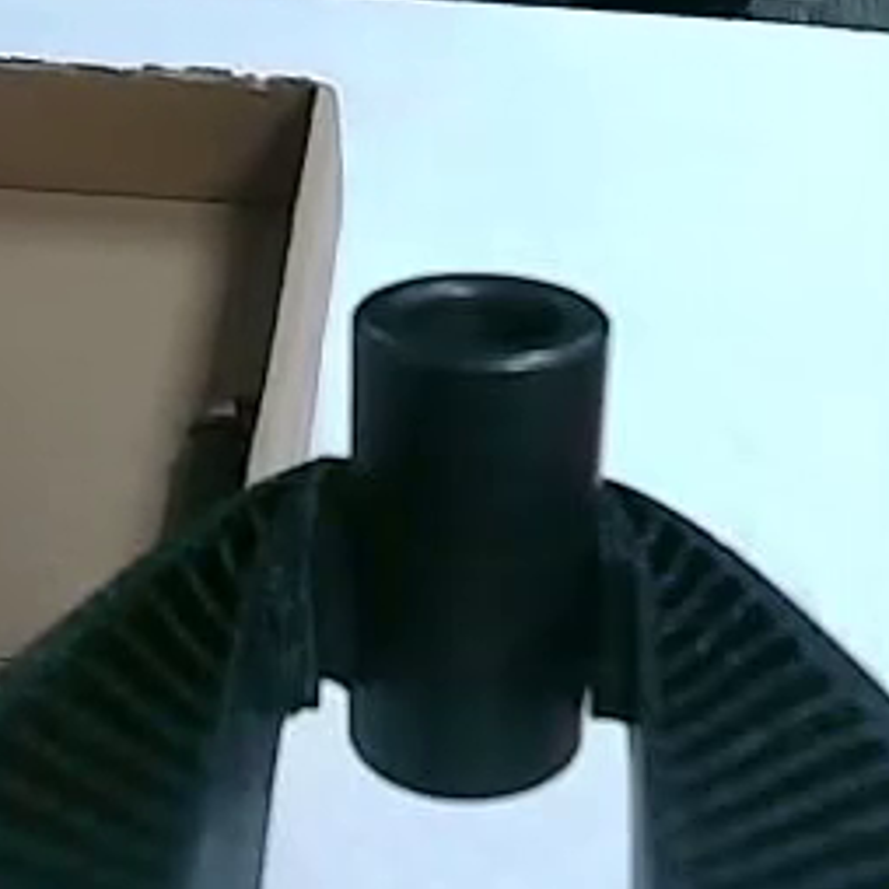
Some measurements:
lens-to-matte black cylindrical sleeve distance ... 0.133 m
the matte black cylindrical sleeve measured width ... 0.021 m
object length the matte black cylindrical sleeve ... 0.047 m
